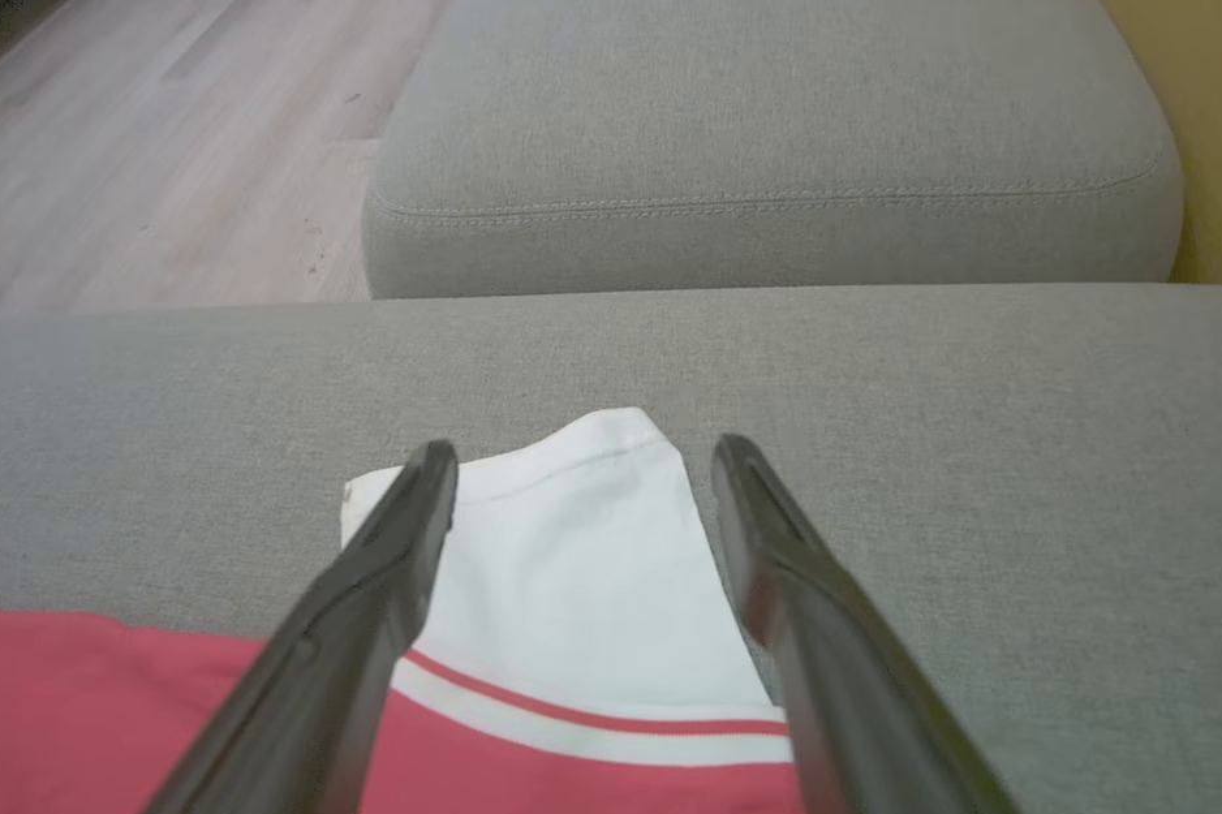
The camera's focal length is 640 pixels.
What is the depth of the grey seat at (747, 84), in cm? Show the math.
Actual size ≈ 51.4 cm
Endpoints: (403, 92), (1140, 75)
Size in pixels = √((1140 - 403)² + (92 - 75)²) = 737 px
Depth = focal length · actual size / size in pixels = 640 · 51.4 / 737 = 44.6 cm
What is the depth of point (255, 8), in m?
1.592
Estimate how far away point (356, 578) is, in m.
0.079
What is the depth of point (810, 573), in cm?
7.8
